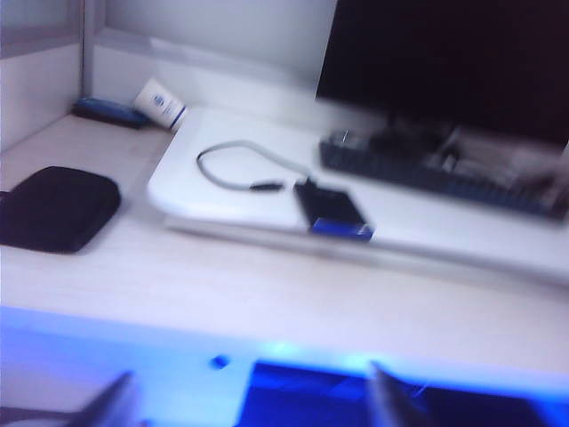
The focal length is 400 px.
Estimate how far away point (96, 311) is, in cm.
35.9
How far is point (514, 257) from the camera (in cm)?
54.7
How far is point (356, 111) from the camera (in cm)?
88.9
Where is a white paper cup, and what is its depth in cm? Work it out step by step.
Location: (161, 101)
Opposite edges: (151, 119), (171, 93)
Apparent size = sqrt((171 - 151)^2 + (119 - 93)^2) = 33 px
Actual size ≈ 6.6 cm
Depth = focal length * actual size / apparent size = 400 * 6.6 / 33 = 80.0 cm
